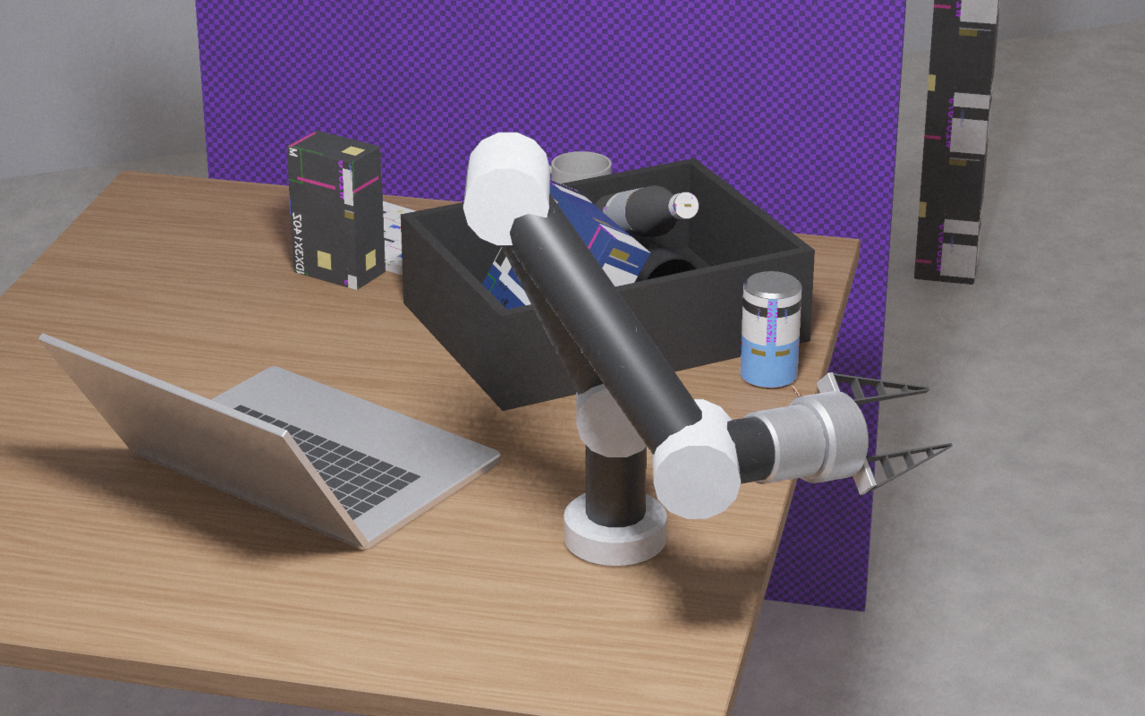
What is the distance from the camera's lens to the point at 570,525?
2.486m

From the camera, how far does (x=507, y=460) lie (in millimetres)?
2666

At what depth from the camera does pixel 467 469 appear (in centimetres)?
262.6

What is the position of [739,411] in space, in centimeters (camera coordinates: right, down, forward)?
(18.8, 6.0, 276.4)

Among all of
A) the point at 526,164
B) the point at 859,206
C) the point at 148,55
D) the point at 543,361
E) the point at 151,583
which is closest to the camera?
the point at 526,164

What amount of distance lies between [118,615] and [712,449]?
0.618 meters

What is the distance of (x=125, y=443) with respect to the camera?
8.751ft

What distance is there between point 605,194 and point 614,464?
679mm

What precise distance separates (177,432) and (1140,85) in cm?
378.6

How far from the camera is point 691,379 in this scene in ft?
9.289

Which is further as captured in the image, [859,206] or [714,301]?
[859,206]

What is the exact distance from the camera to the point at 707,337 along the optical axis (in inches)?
112.02

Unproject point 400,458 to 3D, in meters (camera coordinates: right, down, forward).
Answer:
(-0.186, 0.109, 2.646)

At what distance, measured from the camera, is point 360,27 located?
3.561 m

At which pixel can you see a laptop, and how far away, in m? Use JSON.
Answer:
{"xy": [263, 459], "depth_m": 2.434}

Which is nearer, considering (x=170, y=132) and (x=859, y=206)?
(x=859, y=206)

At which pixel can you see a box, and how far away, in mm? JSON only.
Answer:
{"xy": [336, 208], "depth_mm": 2997}

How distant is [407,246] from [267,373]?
0.251 m

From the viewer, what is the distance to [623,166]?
11.714ft
